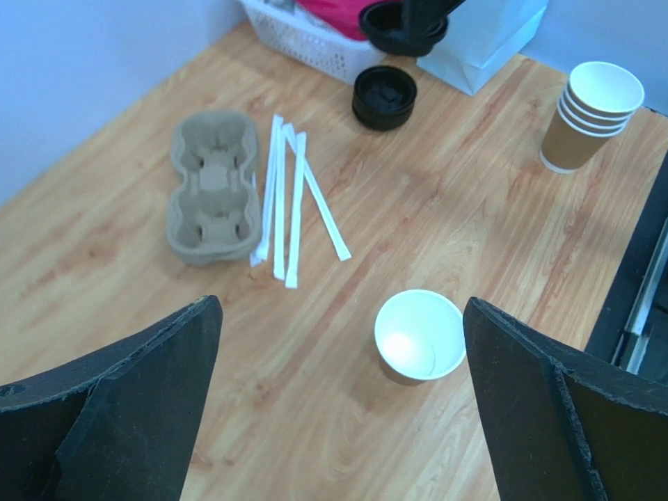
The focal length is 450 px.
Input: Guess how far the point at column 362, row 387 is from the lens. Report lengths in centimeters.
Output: about 48.8 centimeters
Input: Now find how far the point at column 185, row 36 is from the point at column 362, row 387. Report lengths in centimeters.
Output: about 58.6 centimeters
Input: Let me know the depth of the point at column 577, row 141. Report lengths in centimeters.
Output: about 57.3 centimeters
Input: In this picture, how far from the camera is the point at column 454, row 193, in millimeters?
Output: about 618 millimeters
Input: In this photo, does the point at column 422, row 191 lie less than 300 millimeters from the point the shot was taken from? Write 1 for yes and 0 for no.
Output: 0
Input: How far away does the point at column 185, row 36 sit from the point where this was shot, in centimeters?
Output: about 70.2 centimeters
